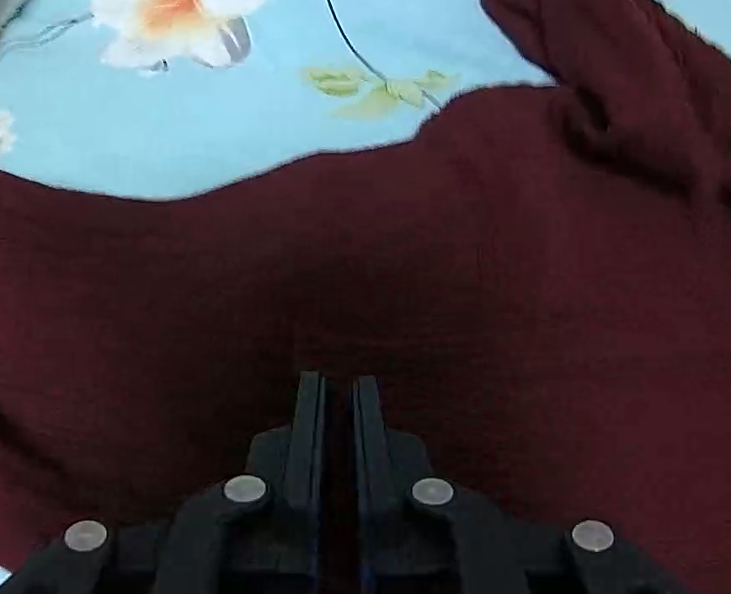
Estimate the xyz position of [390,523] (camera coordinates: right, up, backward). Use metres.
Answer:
(0.004, -0.034, -0.074)

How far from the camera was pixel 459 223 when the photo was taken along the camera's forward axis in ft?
0.59

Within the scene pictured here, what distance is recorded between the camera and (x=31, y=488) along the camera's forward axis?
10.1 cm

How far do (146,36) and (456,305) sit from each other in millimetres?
198

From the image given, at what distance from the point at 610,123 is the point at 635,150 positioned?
1.7cm

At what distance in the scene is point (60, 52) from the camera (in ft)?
0.69

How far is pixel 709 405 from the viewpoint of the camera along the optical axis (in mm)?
158

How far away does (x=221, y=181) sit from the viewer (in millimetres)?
192

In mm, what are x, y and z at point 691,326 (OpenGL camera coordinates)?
(128, -14, -176)

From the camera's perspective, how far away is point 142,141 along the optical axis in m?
0.20

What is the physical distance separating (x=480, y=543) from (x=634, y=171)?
19.0cm

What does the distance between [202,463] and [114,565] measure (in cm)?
6.0

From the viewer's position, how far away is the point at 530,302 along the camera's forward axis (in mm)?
167

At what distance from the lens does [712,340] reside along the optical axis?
0.17 m

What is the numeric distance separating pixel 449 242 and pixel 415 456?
0.10 m

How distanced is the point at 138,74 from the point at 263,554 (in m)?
0.22

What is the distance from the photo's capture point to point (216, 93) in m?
0.21

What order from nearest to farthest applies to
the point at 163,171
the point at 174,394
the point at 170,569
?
1. the point at 170,569
2. the point at 174,394
3. the point at 163,171

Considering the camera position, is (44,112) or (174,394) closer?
(174,394)

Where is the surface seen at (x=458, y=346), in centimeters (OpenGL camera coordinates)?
(2.8, -1.5, -15.5)

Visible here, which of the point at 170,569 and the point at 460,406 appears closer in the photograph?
the point at 170,569

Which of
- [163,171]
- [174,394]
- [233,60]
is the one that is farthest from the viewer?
[233,60]

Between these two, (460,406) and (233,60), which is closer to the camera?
(460,406)
